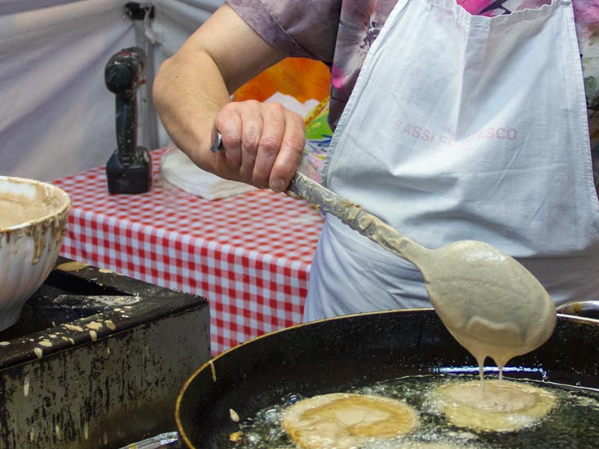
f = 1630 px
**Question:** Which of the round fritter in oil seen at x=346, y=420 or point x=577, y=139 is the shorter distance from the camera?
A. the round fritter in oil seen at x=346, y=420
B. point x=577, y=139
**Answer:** A. the round fritter in oil seen at x=346, y=420

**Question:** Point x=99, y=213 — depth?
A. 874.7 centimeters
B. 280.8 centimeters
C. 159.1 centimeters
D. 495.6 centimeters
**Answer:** B. 280.8 centimeters

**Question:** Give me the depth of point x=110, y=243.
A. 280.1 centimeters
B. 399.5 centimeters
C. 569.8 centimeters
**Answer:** A. 280.1 centimeters

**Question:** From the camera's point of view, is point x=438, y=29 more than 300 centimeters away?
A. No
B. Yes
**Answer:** A. No

